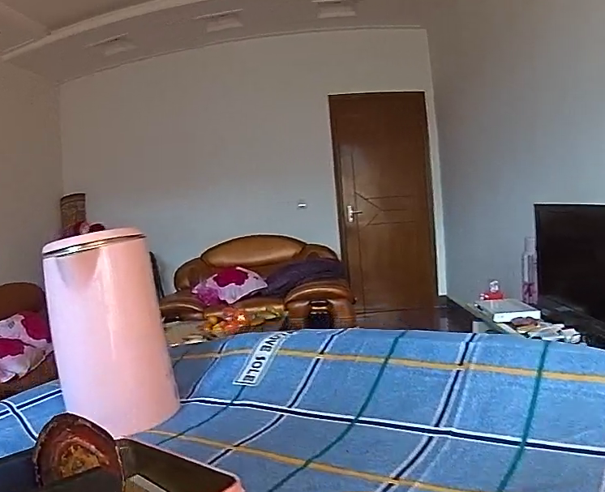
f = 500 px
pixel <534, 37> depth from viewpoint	2.24 metres.
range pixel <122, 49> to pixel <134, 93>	0.48 metres.
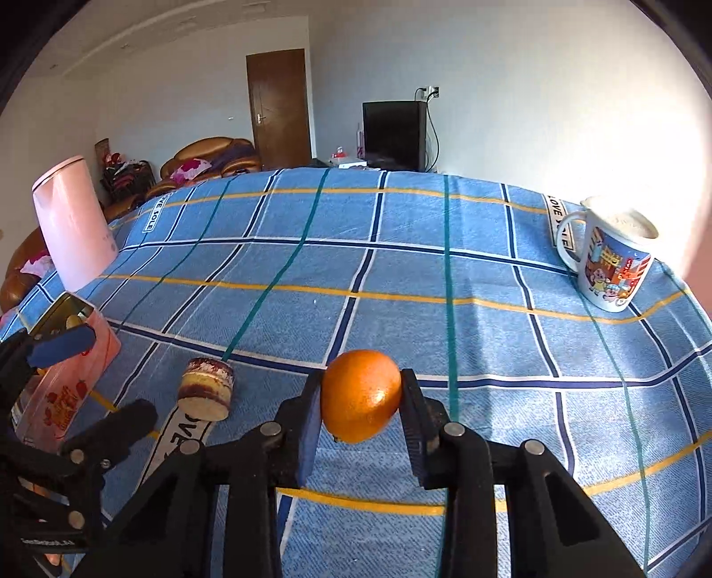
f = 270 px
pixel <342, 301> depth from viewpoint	0.22 metres.
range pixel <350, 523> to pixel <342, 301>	0.16 metres.
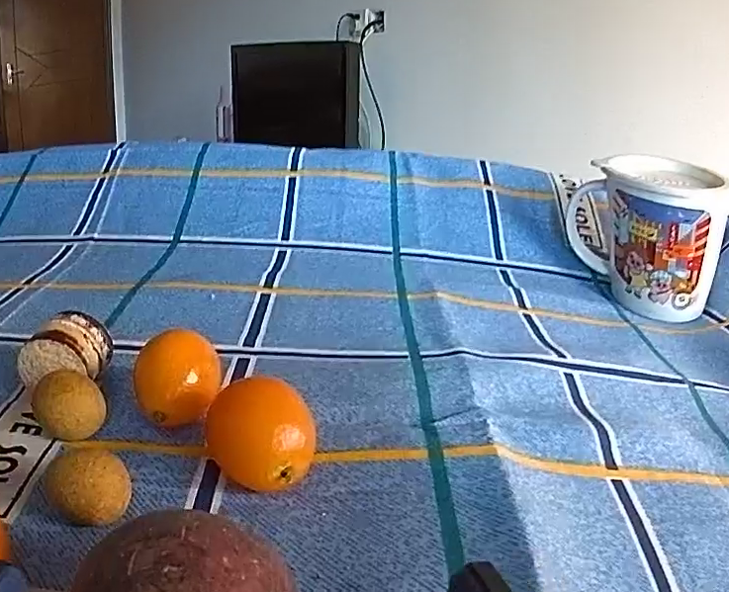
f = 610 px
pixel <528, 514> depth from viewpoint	0.18 metres.
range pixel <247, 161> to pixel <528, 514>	0.37 metres.
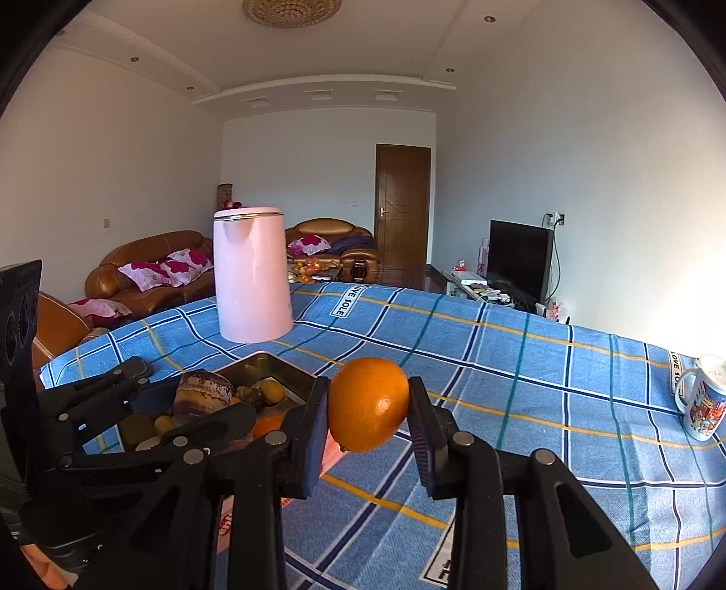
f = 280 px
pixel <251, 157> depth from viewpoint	3.67 metres.
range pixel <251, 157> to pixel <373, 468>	4.70 metres.
